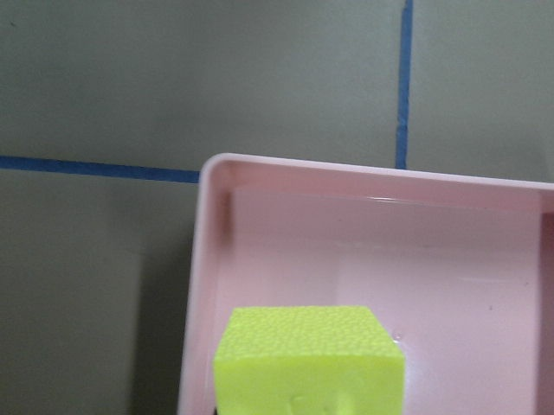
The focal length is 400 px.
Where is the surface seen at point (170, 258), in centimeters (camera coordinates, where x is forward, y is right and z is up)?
(32.6, -8.7, -4.0)

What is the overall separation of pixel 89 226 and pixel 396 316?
0.858 feet

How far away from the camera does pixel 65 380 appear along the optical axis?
315mm

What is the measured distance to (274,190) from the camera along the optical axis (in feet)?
1.08

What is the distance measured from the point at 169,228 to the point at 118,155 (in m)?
0.07

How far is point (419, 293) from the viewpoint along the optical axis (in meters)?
0.34

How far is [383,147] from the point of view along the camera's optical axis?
0.35 m

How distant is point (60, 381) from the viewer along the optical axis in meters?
0.31

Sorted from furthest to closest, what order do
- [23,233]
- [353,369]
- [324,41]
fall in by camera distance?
[324,41] > [23,233] > [353,369]

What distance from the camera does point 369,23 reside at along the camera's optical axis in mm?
351

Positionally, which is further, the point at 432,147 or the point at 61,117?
the point at 432,147

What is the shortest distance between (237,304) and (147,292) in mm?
73

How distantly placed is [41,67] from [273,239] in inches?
9.20

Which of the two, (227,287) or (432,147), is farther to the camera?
(432,147)

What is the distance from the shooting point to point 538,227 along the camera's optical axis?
35.4 centimetres

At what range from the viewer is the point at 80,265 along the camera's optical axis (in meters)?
0.32

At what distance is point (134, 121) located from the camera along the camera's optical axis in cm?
32.8

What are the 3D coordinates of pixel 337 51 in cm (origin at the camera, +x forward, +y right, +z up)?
(34.7, 5.1, 13.7)

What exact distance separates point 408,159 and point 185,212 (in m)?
0.20

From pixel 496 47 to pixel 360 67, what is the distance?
128mm

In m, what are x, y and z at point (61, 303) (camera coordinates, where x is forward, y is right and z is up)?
(0.317, -0.171, -0.074)

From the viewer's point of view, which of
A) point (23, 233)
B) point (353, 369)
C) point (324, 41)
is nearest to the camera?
point (353, 369)
